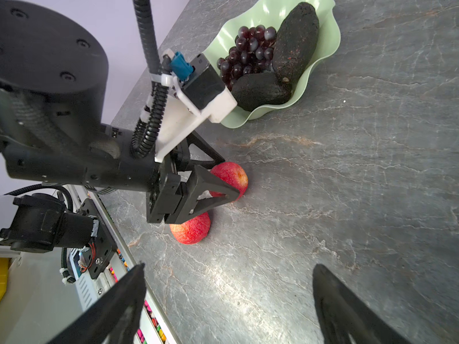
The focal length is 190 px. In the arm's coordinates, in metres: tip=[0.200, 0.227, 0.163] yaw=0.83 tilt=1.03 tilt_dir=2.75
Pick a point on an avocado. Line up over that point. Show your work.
Avocado: at (298, 30)
Spot straight below the gripper: (295, 272)
Offset right in the image: about 0.062 m
Offset up in the image: about 0.236 m
Image right, in the arm's axes = (cos(yaw), sin(yaw)) = (cos(0.83), sin(0.83)) = (0.675, 0.738)
Image up, in the arm's axes = (-sin(yaw), cos(yaw)) = (-0.738, 0.675)
Move = offset right * image right + offset up * image up = 0.062 * (0.675, 0.738) + 0.236 * (-0.738, 0.675) = (-0.132, 0.205) m
Goal = tip + move = (0.200, 0.227) + (-0.132, 0.205) = (0.068, 0.432) m
Distance to move = sqrt((-0.132)^2 + 0.205^2) = 0.244 m
Already lined up (within 0.02 m)? 0.244 >= 0.02, so no
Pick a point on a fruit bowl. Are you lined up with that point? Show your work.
Fruit bowl: at (268, 13)
Spot straight below the gripper: (295, 272)
Offset right in the image: about 0.027 m, after correcting for the viewing angle (in raw pixels, the point is left of the landing spot)
Offset up in the image: about 0.360 m
Image right, in the arm's axes = (cos(yaw), sin(yaw)) = (cos(0.83), sin(0.83)) = (0.675, 0.738)
Image up, in the arm's axes = (-sin(yaw), cos(yaw)) = (-0.738, 0.675)
Move = offset right * image right + offset up * image up = 0.027 * (0.675, 0.738) + 0.360 * (-0.738, 0.675) = (-0.247, 0.263) m
Goal = tip + move = (0.200, 0.227) + (-0.247, 0.263) = (-0.047, 0.490) m
Distance to move = sqrt((-0.247)^2 + 0.263^2) = 0.361 m
Lined up (within 0.02 m)? 0.361 >= 0.02, so no
